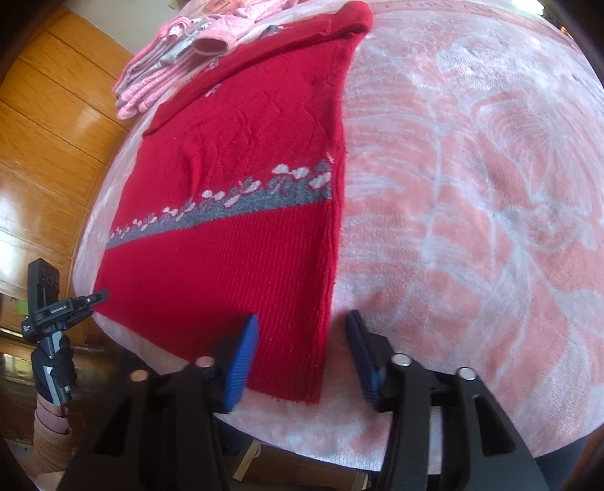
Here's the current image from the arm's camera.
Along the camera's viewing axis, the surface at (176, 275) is 17 centimetres out.
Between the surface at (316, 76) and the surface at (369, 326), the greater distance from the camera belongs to the surface at (316, 76).
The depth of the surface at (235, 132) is 20 centimetres.
